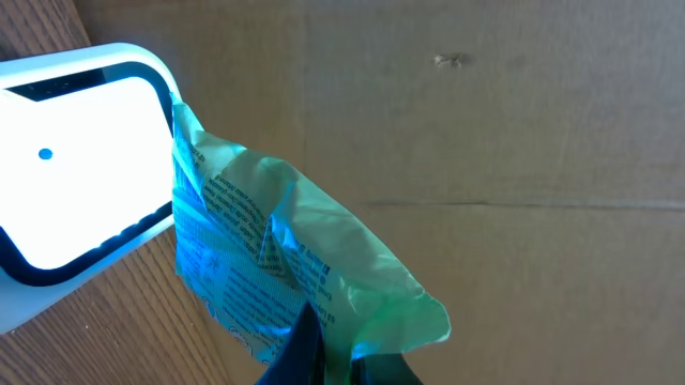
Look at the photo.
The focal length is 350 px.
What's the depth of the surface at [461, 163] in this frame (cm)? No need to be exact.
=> 23 cm
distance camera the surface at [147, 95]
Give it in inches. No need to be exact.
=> 6 in
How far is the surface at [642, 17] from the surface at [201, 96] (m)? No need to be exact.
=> 0.26 m
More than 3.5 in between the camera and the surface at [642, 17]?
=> yes
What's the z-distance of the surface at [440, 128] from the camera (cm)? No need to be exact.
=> 22 cm
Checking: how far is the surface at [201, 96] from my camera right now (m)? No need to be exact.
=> 0.24 m
